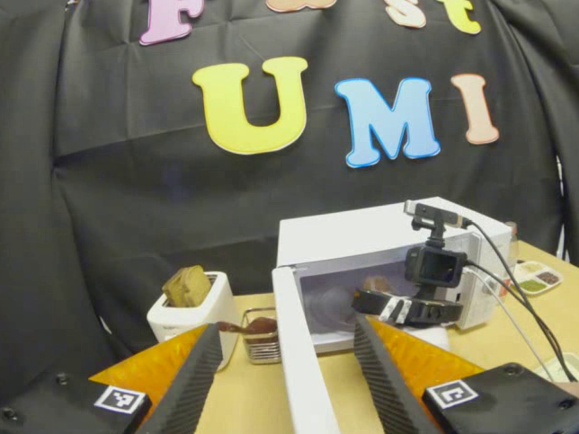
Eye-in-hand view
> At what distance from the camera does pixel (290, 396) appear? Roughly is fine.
Around 195 mm.
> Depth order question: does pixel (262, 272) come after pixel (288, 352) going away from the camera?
yes
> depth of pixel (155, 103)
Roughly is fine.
About 741 mm from the camera.
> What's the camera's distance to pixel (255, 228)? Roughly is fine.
Around 851 mm.
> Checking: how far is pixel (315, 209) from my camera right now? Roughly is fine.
881 mm.
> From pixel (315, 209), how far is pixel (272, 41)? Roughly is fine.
Around 649 mm.
